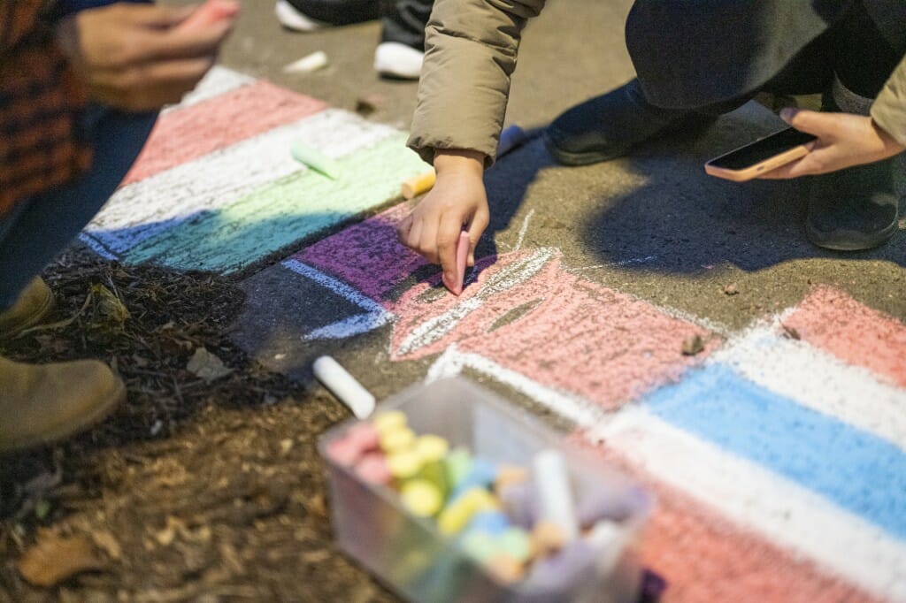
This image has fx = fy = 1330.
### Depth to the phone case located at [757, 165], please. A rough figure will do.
About 131 centimetres from the camera.

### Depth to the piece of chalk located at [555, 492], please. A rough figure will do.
About 103 centimetres from the camera.

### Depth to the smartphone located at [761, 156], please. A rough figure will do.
About 135 centimetres from the camera.

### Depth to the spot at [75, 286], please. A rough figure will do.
About 144 centimetres from the camera.

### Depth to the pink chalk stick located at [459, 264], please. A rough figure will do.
About 139 centimetres from the camera.

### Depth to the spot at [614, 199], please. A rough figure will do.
About 157 centimetres from the camera.

